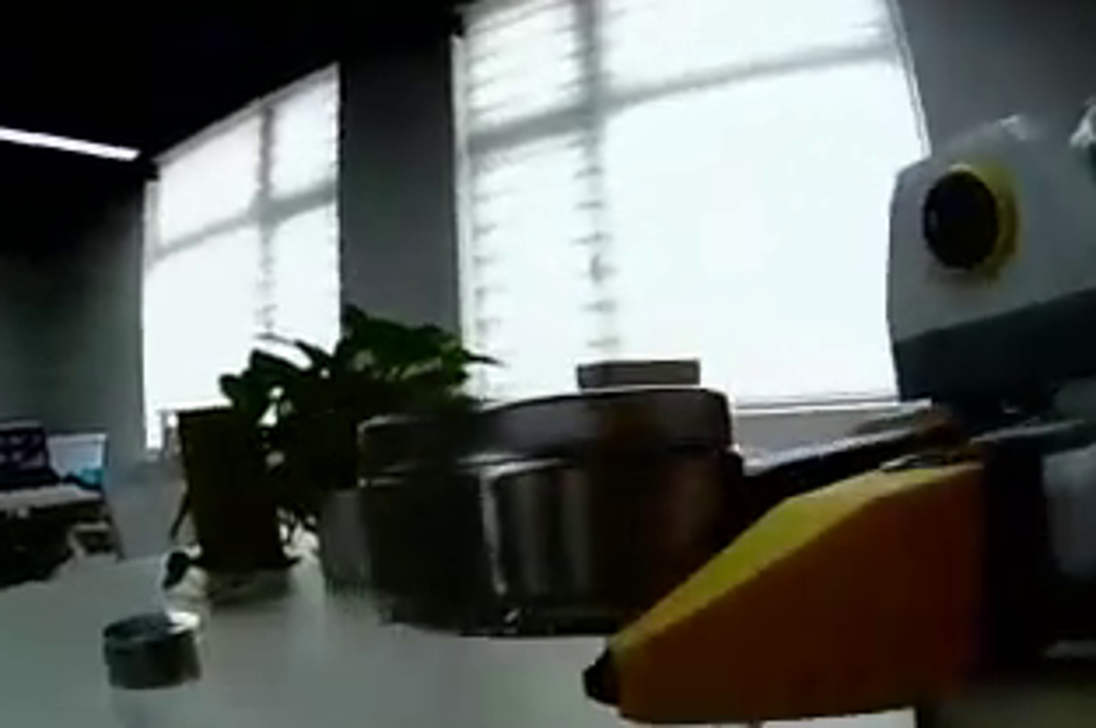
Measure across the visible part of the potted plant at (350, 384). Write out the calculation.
Physical size: about 29.5 cm
Edges: (275, 505), (392, 318)
Size in pixels = sqrt((392 - 275)^2 + (505 - 318)^2) = 221 px
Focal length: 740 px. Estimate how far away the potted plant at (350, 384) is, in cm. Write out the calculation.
Distance = focal length * physical size / size in pixels = 740 * 29.5 / 221 = 98.8 cm
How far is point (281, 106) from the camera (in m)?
3.217
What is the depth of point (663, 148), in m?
2.379
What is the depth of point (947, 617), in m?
0.072
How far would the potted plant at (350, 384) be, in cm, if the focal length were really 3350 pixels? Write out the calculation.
Distance = focal length * physical size / size in pixels = 3350 * 29.5 / 221 = 447.2 cm
